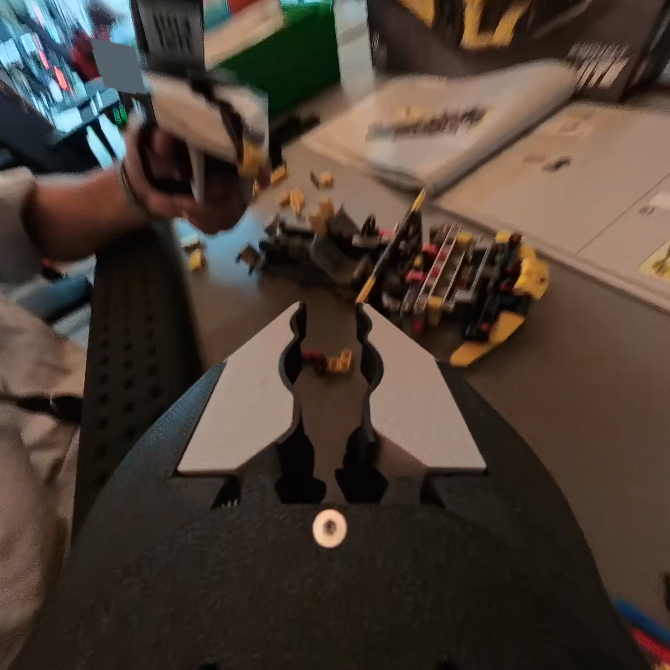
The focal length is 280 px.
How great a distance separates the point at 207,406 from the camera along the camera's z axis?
0.078m

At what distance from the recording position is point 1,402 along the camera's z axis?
233 mm

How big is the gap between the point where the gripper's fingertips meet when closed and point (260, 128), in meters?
0.106

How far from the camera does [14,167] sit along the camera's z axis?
118.9 centimetres

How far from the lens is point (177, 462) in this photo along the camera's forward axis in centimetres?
6.4

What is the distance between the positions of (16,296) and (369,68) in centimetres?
69.5

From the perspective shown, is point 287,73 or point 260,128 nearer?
point 260,128

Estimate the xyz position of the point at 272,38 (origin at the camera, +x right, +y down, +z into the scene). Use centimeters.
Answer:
(-9.3, -44.2, 41.8)

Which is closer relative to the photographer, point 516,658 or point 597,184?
point 516,658

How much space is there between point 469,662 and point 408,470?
0.100ft

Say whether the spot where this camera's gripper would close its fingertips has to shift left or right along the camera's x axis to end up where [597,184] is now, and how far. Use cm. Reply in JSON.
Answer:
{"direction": "right", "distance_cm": 21.3}

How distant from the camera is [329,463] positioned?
0.573 feet

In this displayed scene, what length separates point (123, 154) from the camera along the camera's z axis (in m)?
1.319

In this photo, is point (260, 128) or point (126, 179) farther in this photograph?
point (126, 179)

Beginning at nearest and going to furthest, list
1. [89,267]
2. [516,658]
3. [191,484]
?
[516,658] < [191,484] < [89,267]

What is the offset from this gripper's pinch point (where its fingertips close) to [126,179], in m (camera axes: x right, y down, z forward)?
(-0.196, -0.131, 0.113)

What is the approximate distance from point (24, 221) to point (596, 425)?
1.779ft

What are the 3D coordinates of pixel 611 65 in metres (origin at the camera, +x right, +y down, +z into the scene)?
(0.256, -0.249, 0.260)

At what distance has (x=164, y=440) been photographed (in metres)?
0.069

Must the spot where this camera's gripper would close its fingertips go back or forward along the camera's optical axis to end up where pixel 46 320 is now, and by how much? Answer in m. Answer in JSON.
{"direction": "forward", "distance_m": 0.236}

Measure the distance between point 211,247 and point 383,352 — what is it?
1.022ft

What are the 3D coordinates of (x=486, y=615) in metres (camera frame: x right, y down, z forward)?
(0.022, 0.040, 0.040)

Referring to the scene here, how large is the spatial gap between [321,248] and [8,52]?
213.16 inches

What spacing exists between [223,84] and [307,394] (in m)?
0.227

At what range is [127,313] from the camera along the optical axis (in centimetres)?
27.6

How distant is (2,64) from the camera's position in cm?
302.0

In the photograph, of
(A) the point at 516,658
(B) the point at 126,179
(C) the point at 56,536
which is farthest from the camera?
(B) the point at 126,179
